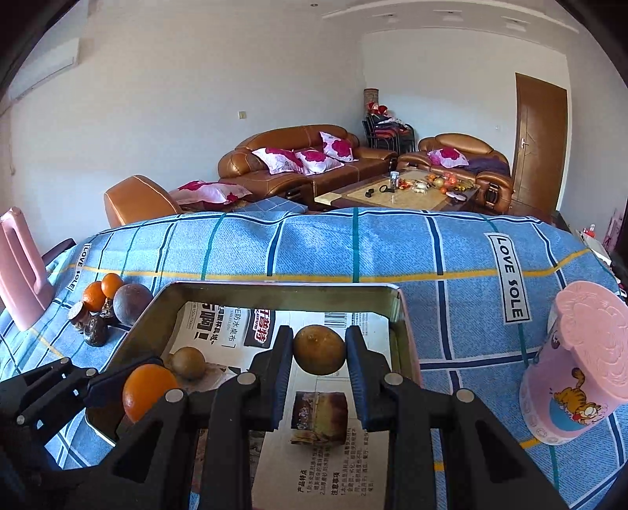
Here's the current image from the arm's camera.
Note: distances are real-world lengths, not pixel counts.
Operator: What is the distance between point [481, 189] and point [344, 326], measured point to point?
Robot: 2.92m.
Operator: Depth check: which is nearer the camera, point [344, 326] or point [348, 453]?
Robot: Point [348, 453].
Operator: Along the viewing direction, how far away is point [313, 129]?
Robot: 2.67m.
